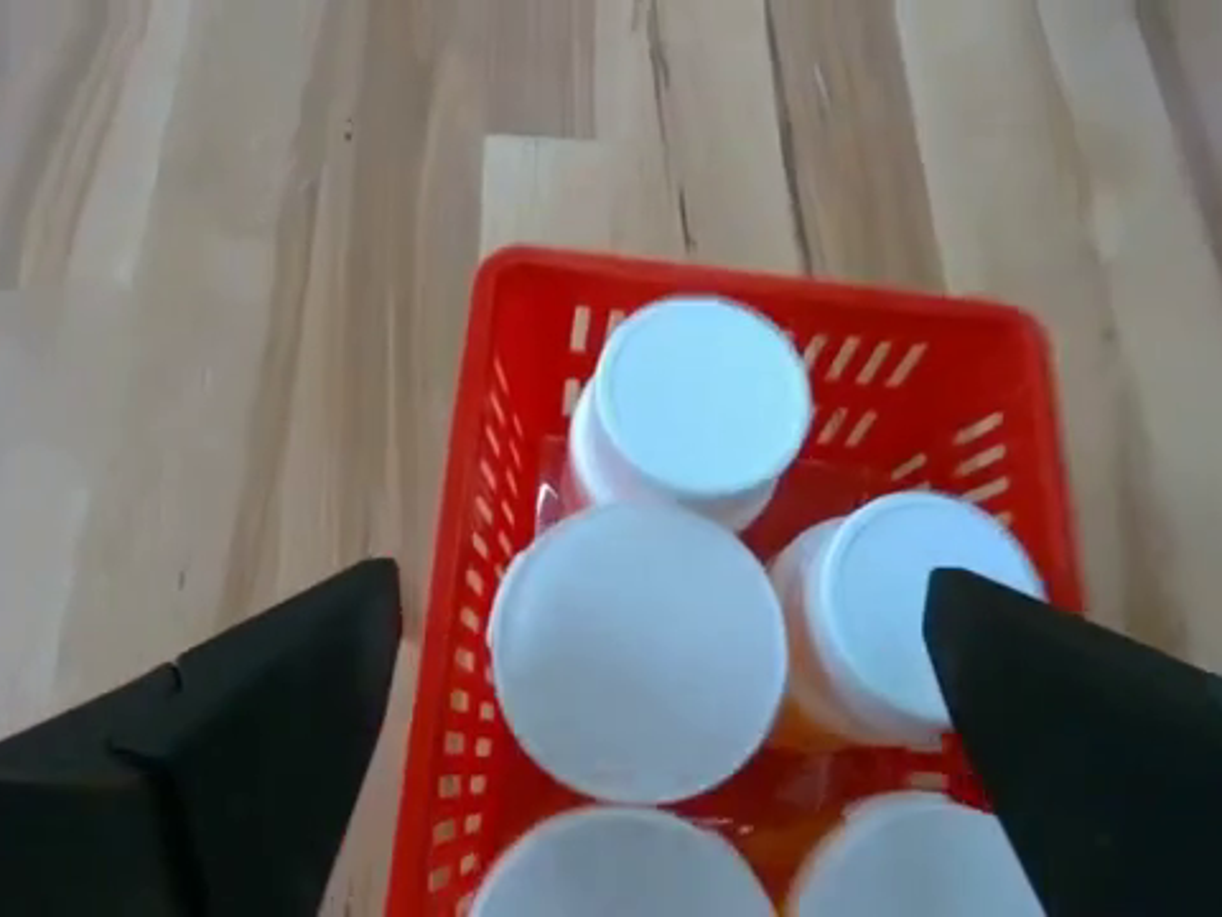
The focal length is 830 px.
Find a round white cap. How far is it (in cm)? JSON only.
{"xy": [915, 533], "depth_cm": 12.8}
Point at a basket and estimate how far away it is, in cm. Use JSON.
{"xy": [933, 380], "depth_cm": 18.0}
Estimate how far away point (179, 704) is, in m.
0.066
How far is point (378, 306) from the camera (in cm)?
21.4
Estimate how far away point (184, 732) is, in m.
0.062
